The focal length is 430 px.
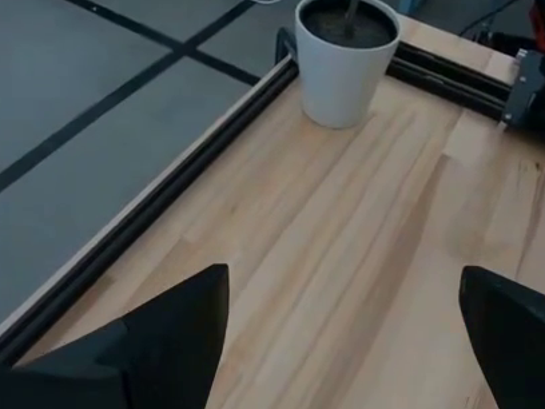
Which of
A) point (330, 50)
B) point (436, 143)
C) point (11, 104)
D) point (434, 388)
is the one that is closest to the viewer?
point (434, 388)

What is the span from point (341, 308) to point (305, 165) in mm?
203

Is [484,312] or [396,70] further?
[396,70]

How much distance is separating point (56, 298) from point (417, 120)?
0.513 m

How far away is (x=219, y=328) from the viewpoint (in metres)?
0.098

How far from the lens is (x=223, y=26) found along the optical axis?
2349 millimetres

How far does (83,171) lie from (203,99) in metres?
0.602

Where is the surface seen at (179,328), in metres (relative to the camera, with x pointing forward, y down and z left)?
(0.075, 0.021, 0.016)

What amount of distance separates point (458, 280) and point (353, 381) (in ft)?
0.563

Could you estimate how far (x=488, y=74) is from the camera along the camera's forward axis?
70.2cm

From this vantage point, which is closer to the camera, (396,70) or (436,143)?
(436,143)

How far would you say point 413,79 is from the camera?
0.679 m

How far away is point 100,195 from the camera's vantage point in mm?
1660

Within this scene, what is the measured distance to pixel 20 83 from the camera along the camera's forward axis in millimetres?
2012

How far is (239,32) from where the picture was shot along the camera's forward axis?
232.3cm

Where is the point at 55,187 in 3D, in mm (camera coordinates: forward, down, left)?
(1674, -60, 794)

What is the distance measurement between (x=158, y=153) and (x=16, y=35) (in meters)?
1.079

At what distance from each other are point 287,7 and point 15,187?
66.73 inches

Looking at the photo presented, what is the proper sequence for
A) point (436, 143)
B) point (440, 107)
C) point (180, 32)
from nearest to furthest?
1. point (436, 143)
2. point (440, 107)
3. point (180, 32)

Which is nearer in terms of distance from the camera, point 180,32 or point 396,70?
point 396,70

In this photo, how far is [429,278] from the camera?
47.1 cm

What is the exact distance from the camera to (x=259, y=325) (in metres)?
0.436

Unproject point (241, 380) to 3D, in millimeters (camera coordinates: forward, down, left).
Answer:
(404, 164, 28)
